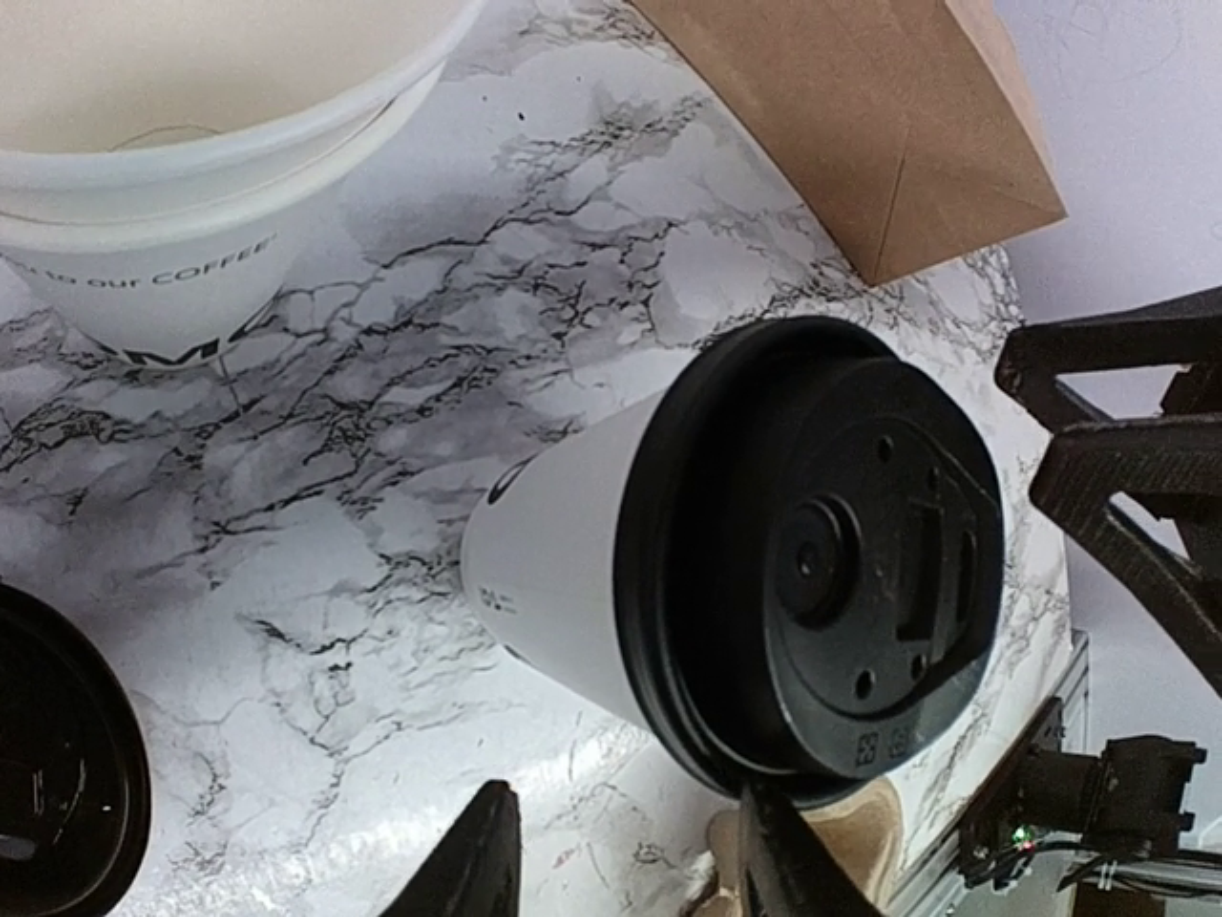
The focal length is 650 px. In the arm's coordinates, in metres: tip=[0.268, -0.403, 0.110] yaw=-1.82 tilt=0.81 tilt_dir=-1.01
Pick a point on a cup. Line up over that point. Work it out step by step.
Cup: pixel (753, 564)
Where the gripper would land: (428, 693)
Offset right in the image ≈ 0.006 m
Offset up in the image ≈ 0.040 m
Image right, in the arm's axes = (cos(yaw), sin(yaw)) = (cos(-1.82), sin(-1.82)) = (-0.247, -0.969)
Image up, in the arm's axes = (-sin(yaw), cos(yaw)) = (0.969, -0.247)
Move = offset right × image right + offset up × image up = 0.006 × (-0.247, -0.969) + 0.040 × (0.969, -0.247) = (0.037, -0.016) m
Target = tip + move = (0.268, -0.403) + (0.037, -0.016) = (0.305, -0.419) m
Distance to move = √(0.037² + (-0.016)²) = 0.040 m
Lined up to begin with (within 0.02 m)? 0.040 ≥ 0.02, so no
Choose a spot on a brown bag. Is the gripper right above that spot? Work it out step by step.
Brown bag: pixel (892, 109)
Where the gripper would land: (428, 693)
Offset right in the image ≈ 0.171 m
Offset up in the image ≈ 0.229 m
Image right, in the arm's axes = (cos(yaw), sin(yaw)) = (cos(-1.82), sin(-1.82)) = (-0.247, -0.969)
Image up, in the arm's axes = (-sin(yaw), cos(yaw)) = (0.969, -0.247)
Move = offset right × image right + offset up × image up = 0.171 × (-0.247, -0.969) + 0.229 × (0.969, -0.247) = (0.180, -0.222) m
Target = tip + move = (0.268, -0.403) + (0.180, -0.222) = (0.448, -0.625) m
Distance to move = √(0.180² + (-0.222)²) = 0.286 m
Lined up (within 0.02 m)? 0.286 ≥ 0.02, so no
